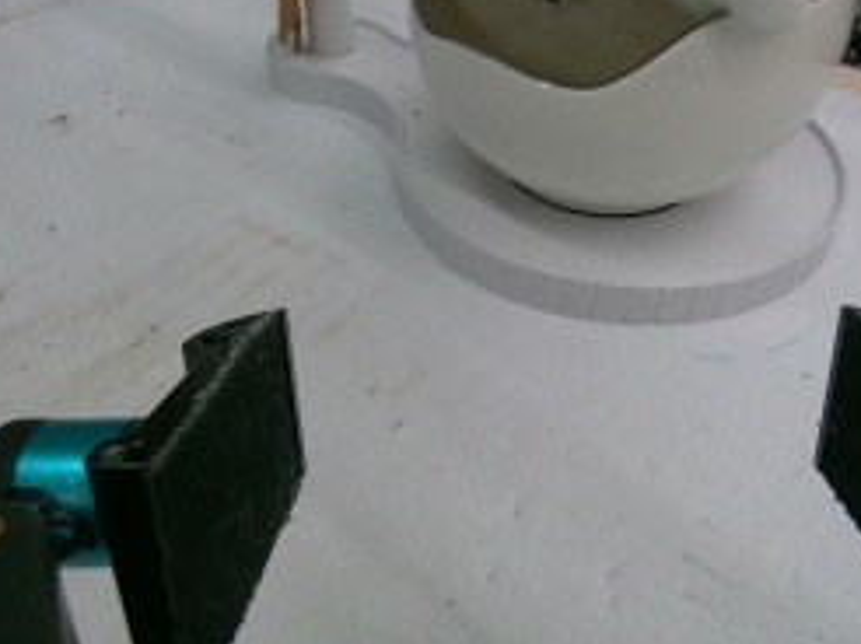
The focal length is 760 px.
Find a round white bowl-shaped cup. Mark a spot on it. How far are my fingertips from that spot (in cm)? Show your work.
Where the fingertips would meet: pixel (560, 442), depth: about 11.2 cm
Round white bowl-shaped cup: pixel (628, 145), depth: about 21.1 cm
Forward = object depth - fingertip depth = 21.1 - 11.2 = 9.9 cm
Right of the fingertips: about 2.7 cm
Down from the fingertips: about -7.7 cm
Straight-line distance = sqrt(forward^2 + right^2 + down^2) = sqrt(9.9^2 + 2.7^2 + (-7.7)^2) = 12.8 cm
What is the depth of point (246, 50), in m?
0.361
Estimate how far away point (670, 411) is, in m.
0.216
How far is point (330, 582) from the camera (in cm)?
17.7
